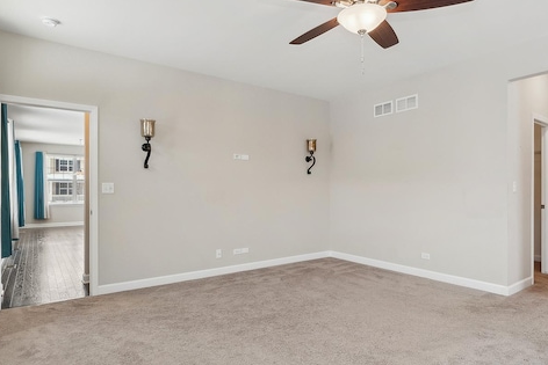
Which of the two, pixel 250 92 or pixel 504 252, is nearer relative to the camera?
pixel 504 252

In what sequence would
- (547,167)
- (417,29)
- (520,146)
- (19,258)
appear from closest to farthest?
(417,29)
(520,146)
(547,167)
(19,258)

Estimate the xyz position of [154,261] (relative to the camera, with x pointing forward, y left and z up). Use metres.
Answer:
(4.41, 1.39, -0.93)

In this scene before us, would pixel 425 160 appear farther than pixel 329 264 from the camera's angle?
No

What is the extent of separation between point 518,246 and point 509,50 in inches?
83.4

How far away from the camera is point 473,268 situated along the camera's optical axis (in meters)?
4.01

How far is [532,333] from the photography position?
2742 mm

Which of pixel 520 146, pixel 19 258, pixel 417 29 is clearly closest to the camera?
pixel 417 29

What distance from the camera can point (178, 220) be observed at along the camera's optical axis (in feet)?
15.1

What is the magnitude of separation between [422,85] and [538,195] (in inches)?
107

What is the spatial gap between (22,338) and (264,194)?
3157 mm

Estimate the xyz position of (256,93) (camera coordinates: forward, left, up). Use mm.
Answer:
(5275, 242, 1269)

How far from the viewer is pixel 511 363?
2.28 m

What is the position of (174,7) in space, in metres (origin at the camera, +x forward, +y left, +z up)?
(3.08, 0.80, 1.43)

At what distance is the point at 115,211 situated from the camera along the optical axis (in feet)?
13.8

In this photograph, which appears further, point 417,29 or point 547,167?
point 547,167

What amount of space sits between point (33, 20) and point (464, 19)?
377 centimetres

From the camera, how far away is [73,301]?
384cm

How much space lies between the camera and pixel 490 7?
9.47 feet

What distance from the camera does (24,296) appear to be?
412cm

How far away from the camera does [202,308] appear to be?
3.53 m

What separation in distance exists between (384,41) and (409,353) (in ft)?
7.53

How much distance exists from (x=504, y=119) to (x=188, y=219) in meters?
3.80
